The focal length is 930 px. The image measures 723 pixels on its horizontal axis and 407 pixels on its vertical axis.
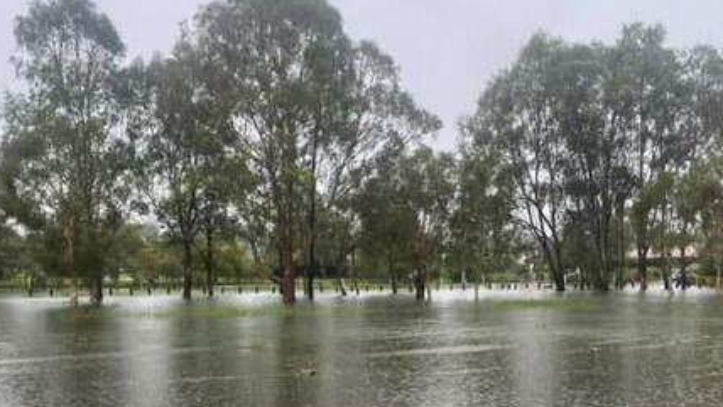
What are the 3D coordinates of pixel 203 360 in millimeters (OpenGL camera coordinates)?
(-3960, -3948, -23395)

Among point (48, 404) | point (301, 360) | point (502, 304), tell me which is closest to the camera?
point (48, 404)

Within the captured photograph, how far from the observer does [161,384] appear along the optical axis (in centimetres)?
1836

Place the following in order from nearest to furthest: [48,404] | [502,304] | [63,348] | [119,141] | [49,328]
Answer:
[48,404] < [63,348] < [49,328] < [502,304] < [119,141]

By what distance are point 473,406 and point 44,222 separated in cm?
5672

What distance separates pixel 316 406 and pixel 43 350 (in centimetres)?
1530

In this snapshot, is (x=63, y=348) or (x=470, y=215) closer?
(x=63, y=348)

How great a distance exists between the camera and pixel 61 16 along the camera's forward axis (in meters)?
67.5

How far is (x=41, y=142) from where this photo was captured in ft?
204

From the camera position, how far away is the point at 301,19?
6303 cm

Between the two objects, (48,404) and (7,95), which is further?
(7,95)

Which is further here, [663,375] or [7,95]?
[7,95]

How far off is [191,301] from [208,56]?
2065cm

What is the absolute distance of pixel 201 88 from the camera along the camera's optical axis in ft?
214

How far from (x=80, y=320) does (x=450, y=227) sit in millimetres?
39498

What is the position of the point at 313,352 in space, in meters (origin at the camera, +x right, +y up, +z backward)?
(-1.31, -4.07, -25.34)

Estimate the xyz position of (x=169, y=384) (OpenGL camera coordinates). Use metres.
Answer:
(-3.76, -3.55, -18.32)

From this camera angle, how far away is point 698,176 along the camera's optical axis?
241 ft

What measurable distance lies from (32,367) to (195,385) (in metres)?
6.40

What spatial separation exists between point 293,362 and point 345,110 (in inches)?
1764

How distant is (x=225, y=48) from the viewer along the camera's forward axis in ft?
206

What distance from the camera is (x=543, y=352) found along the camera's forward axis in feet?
80.2

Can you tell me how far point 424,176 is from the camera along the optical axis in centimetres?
7721
